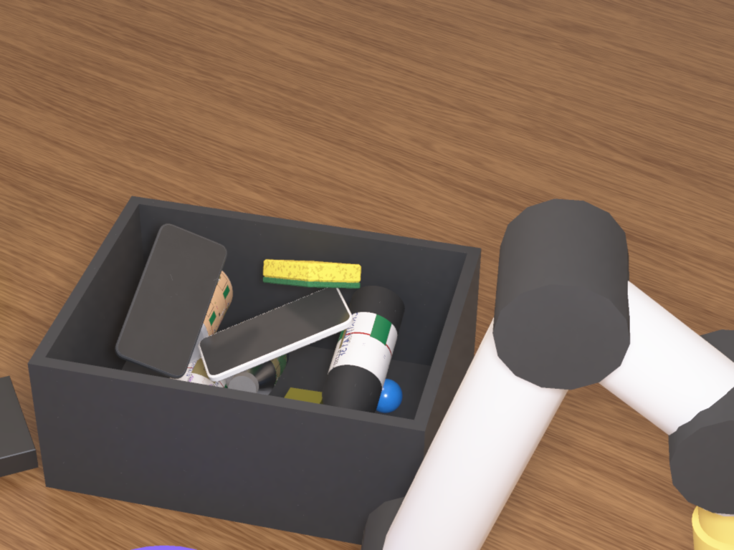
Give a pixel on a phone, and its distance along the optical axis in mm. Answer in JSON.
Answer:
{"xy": [171, 301], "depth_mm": 1727}

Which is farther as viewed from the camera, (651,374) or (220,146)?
(220,146)

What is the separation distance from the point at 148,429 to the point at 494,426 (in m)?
0.447

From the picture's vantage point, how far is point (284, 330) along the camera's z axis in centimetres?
171.3

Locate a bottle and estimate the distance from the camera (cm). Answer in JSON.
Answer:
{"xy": [364, 350], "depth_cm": 173.3}

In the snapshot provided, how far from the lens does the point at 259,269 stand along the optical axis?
73.16 inches

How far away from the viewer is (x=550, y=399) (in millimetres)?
1311

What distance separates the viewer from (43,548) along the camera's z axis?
1657mm

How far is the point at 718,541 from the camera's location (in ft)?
4.556

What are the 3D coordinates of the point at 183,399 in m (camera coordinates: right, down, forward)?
(-0.178, 0.121, 1.601)

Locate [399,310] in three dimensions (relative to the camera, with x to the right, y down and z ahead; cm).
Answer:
(3.6, 3.9, 179.4)

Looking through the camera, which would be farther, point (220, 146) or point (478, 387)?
point (220, 146)

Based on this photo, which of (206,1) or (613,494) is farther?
(206,1)

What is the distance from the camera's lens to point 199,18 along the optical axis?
8.318 ft

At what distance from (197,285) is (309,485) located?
25.8cm

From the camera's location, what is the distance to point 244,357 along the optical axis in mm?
1695

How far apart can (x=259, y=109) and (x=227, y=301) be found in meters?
0.570

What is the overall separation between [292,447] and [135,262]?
0.366 m

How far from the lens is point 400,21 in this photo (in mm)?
2536
